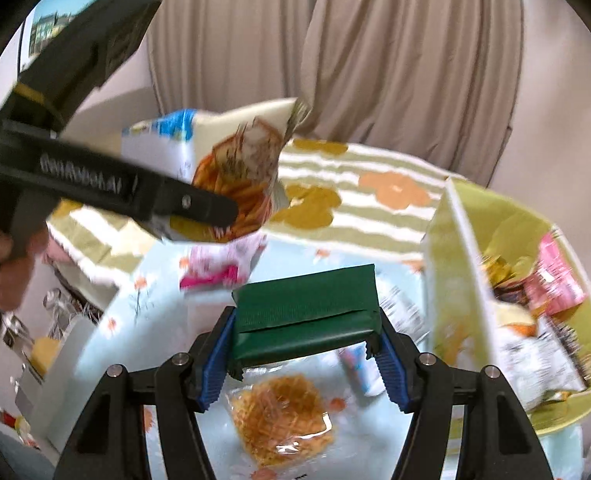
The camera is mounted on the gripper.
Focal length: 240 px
Who's farther from the camera here, the spot at pixel (326, 163) or the spot at pixel (264, 262)?
(A) the spot at pixel (264, 262) (B) the spot at pixel (326, 163)
Answer: B
Quick one: depth of the spot at pixel (424, 361)?
(A) 4.3 cm (B) 6.6 cm
Answer: B
Say which is nearer to the lens: the spot at pixel (418, 121) or the spot at pixel (202, 99).
(A) the spot at pixel (202, 99) (B) the spot at pixel (418, 121)
Answer: B
